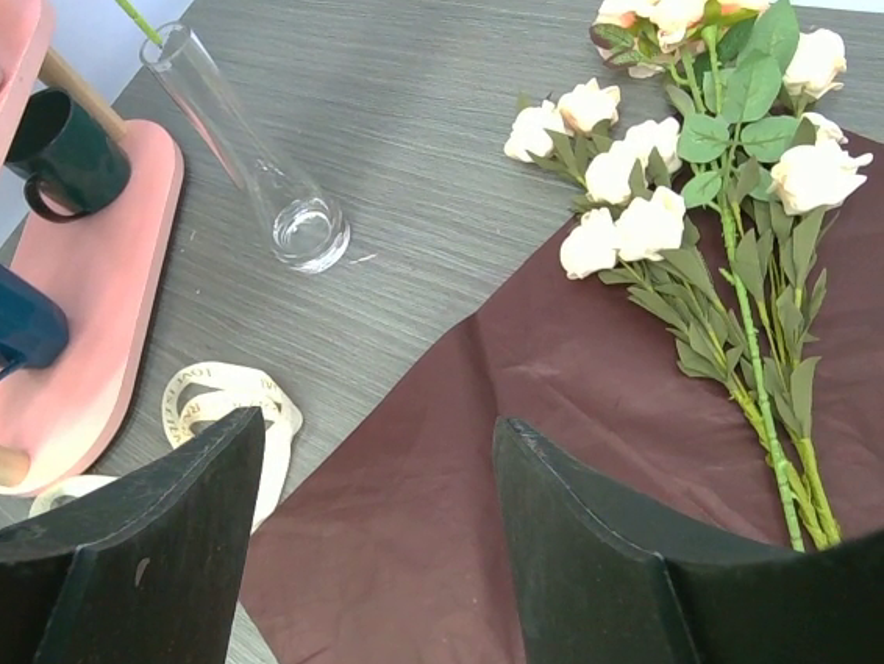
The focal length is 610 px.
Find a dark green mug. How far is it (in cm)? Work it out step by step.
Location: (66, 157)
Opposite edges: (25, 195), (97, 123)
Size in the image = sqrt((97 - 25)**2 + (195 - 123)**2) = 102 px
Physical size ~ 9.3 cm
Depth = focal length * physical size / size in the image = 610 * 9.3 / 102 = 55.6 cm
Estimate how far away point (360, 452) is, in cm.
43.9
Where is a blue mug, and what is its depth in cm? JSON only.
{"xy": [3, 325], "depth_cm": 47.7}
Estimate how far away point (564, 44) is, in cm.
53.2
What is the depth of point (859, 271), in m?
0.377
